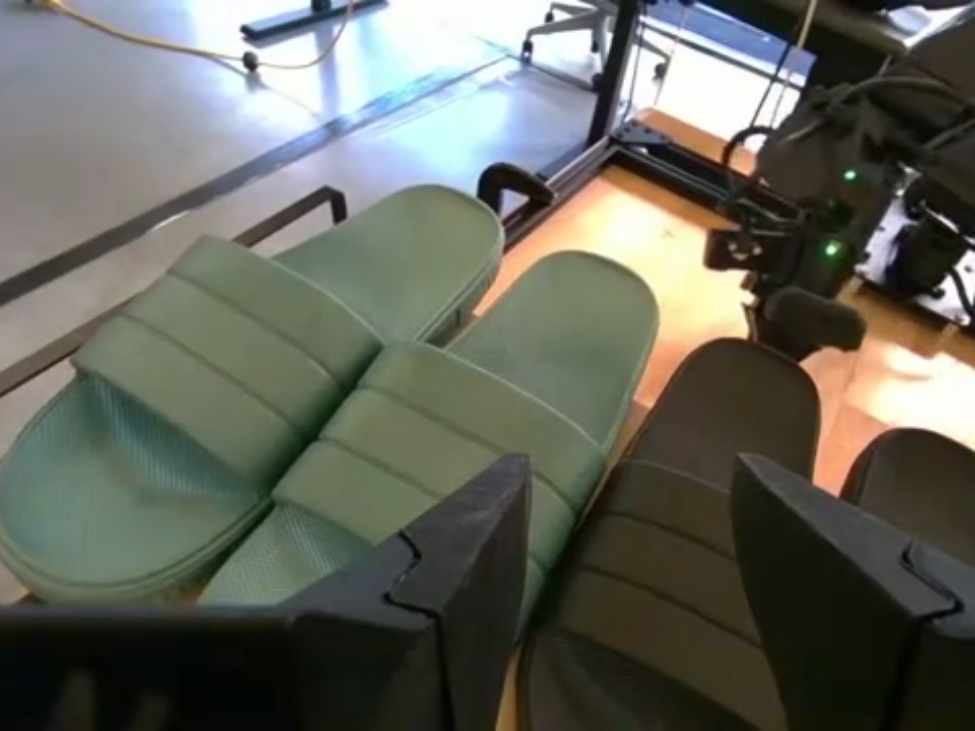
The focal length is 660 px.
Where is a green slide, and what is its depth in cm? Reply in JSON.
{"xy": [224, 366], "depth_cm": 20.9}
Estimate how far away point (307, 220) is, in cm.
29.5
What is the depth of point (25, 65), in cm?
205.3
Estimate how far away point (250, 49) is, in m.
2.39
